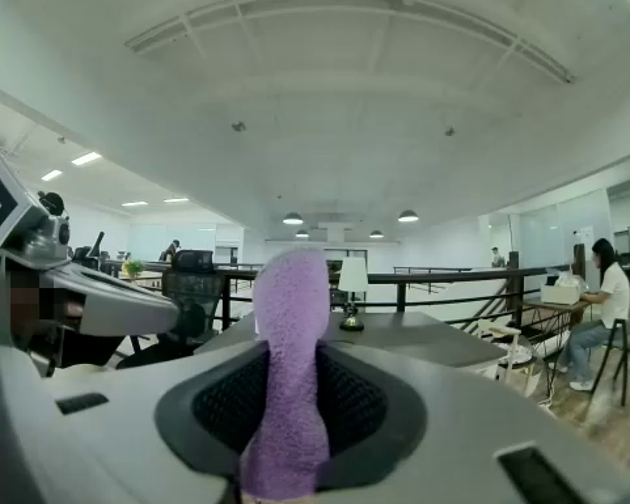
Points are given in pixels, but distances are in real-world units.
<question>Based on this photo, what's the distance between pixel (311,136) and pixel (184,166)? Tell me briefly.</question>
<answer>As the crow flies, pixel (311,136) to pixel (184,166) is 2.33 m.</answer>
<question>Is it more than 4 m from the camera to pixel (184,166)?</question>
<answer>No.</answer>
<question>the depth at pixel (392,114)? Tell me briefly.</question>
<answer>From the lens, pixel (392,114) is about 2.77 m away.</answer>
